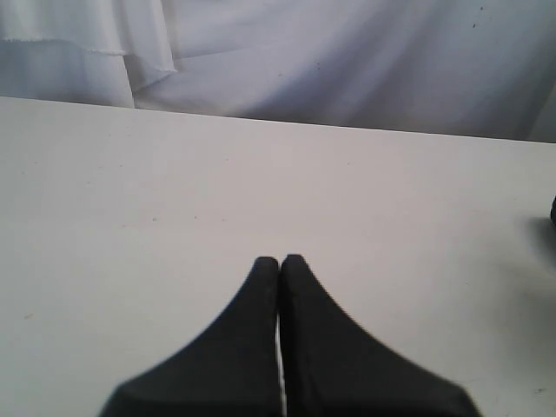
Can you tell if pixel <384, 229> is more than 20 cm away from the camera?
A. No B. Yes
B.
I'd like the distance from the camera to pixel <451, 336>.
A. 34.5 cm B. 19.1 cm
A.
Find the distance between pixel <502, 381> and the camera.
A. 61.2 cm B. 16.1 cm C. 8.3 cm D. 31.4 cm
D.
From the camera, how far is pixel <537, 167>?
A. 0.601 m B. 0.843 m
A.
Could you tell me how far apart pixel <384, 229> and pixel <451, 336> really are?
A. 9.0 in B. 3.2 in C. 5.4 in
C.
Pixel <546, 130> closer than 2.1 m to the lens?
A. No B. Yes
B.
